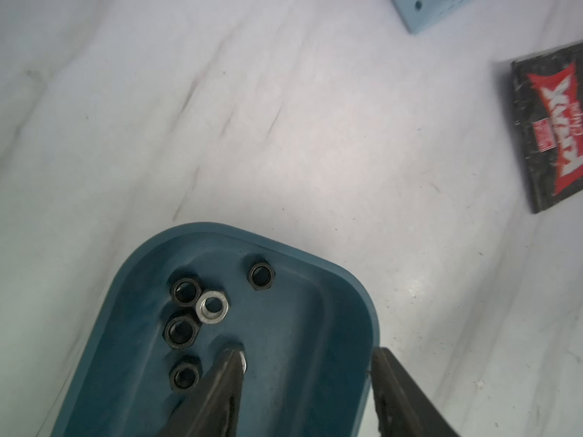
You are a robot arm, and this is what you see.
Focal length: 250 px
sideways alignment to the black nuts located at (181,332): Left by 3.5 inches.
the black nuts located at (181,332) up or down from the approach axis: Down.
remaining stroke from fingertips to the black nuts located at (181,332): 2.6 inches.
